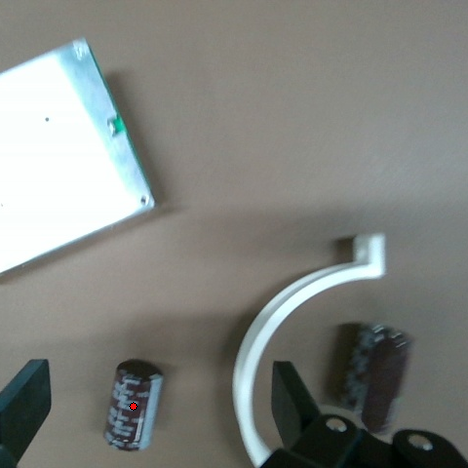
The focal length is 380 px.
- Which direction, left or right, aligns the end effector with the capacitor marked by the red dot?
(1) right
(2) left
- 2
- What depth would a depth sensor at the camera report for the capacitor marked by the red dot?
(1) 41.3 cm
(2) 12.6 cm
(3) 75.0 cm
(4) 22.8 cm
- 4
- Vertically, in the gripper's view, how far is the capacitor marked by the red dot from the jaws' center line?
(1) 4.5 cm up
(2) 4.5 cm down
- 2
